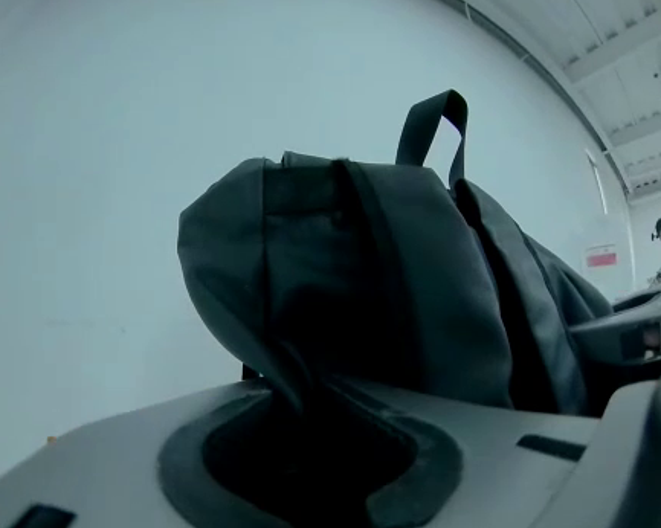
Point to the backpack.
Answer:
(348,287)

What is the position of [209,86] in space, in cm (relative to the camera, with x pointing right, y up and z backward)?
(-27.0, 42.2, -41.3)

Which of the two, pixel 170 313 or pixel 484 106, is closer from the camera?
pixel 170 313

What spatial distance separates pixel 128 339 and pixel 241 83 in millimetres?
615

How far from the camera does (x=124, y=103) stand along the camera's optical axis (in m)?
0.34

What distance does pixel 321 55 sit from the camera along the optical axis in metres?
0.53

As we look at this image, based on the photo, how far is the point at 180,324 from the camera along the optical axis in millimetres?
357

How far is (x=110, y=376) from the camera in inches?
11.56

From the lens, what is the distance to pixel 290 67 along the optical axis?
0.49 metres

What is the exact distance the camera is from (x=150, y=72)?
0.36m

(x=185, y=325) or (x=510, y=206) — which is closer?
(x=185, y=325)

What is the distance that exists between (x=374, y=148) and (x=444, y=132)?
0.984ft

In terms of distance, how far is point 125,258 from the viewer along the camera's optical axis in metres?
0.33

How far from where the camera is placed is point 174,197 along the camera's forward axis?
37.4 cm

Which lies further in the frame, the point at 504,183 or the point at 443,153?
the point at 504,183

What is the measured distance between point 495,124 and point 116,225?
1.27 metres

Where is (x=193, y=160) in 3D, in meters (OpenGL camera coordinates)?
(-0.272, 0.211, -0.391)

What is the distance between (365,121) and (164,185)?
0.50m
